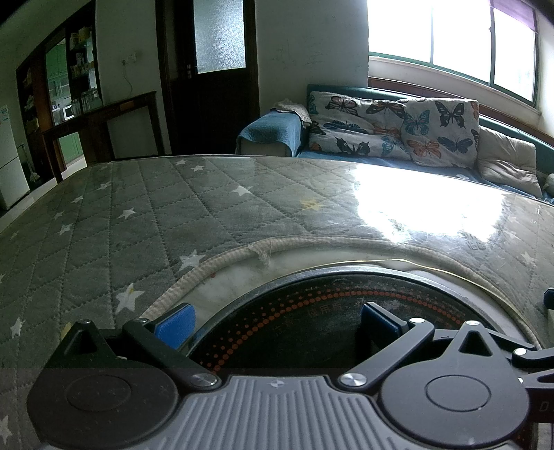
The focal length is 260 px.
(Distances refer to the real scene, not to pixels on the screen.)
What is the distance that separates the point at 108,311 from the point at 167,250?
0.073m

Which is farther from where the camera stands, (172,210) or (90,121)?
(90,121)

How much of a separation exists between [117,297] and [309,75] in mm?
1745

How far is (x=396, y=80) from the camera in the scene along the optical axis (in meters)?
1.485

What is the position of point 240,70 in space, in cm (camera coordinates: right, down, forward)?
(-29.4, -130.7, 162.1)

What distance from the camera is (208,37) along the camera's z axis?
5.286ft

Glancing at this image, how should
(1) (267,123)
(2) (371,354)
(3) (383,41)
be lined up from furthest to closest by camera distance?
(3) (383,41) → (1) (267,123) → (2) (371,354)

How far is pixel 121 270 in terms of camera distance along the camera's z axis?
0.182 metres

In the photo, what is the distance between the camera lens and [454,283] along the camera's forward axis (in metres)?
0.166

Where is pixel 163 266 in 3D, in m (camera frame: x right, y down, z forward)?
(-0.090, 0.018, 0.186)

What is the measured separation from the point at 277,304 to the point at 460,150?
1.603m

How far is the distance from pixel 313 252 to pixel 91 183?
1.279 feet

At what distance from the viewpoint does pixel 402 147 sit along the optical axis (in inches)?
48.81

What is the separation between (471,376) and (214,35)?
7.999ft

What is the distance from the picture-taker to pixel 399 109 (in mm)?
1225

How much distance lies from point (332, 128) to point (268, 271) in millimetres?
1328

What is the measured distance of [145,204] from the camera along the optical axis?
0.882 ft

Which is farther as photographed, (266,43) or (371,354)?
(266,43)

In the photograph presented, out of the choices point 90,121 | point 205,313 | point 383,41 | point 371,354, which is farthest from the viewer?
point 383,41

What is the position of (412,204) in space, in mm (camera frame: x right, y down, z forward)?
(143, -42, 251)

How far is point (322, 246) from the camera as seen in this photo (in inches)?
8.08

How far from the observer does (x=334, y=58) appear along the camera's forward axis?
1.340 metres

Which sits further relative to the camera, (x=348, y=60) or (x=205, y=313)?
(x=348, y=60)
